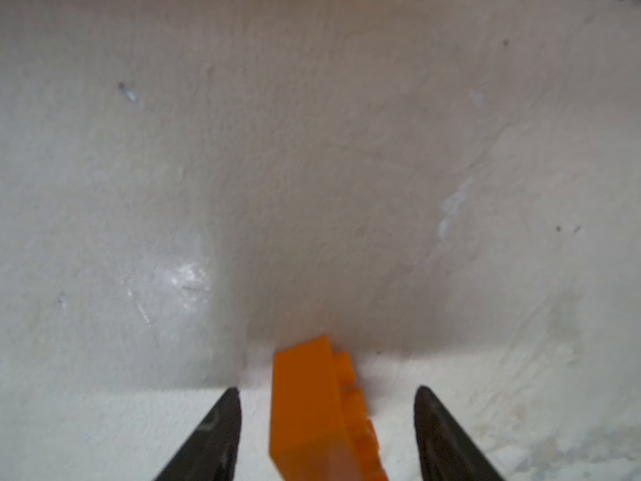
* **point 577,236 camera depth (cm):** 10.0
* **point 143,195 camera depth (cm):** 8.2
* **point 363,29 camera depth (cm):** 7.2
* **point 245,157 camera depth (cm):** 8.1
